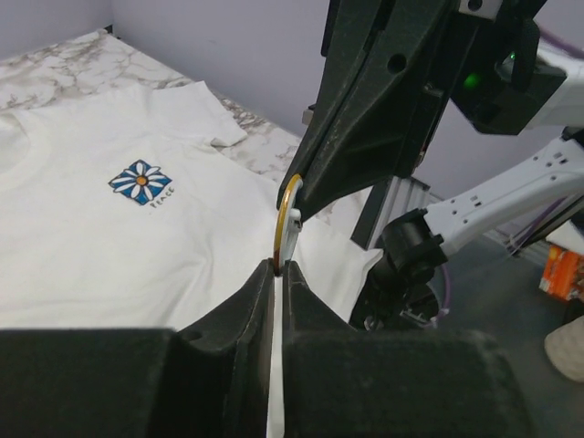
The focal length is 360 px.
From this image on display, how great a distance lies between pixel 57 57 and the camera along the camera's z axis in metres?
0.694

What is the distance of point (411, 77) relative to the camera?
16.7cm

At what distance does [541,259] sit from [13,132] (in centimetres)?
100.8

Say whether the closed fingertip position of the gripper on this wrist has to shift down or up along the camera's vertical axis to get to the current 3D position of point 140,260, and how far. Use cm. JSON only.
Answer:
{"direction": "down", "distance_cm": 3.2}

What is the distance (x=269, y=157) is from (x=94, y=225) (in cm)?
34.0

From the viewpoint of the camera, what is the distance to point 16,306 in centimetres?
40.3

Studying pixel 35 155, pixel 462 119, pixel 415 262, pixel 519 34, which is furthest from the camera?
pixel 462 119

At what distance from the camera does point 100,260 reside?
467 mm

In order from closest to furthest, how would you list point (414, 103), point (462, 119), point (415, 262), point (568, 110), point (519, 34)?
point (414, 103) → point (519, 34) → point (568, 110) → point (415, 262) → point (462, 119)

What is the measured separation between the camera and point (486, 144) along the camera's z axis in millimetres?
702

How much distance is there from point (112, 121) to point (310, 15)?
41.6cm

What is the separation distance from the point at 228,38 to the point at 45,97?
371 millimetres

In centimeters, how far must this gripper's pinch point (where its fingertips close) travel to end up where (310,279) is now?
41.2

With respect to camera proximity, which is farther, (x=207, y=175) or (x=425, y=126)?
(x=207, y=175)

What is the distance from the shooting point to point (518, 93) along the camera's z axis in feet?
0.831

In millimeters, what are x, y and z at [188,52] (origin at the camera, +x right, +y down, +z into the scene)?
(-244, -393, 817)

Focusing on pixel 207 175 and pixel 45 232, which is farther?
pixel 207 175

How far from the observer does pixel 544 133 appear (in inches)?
25.64

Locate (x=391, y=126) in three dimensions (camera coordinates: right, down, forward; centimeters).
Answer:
(5.0, -5.0, 18.5)

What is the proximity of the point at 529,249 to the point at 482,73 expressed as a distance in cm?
65.4

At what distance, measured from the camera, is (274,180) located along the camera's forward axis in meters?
0.670

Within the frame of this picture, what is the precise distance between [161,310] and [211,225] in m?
0.155

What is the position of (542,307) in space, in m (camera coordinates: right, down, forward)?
(0.476, 0.161, 0.678)

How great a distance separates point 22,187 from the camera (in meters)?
0.497

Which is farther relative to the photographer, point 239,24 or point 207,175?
point 239,24

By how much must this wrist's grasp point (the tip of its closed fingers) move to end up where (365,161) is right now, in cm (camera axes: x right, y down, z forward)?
(4.4, -5.2, 4.2)

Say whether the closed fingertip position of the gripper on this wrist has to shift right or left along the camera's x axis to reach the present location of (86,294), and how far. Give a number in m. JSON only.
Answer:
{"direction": "left", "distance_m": 0.249}
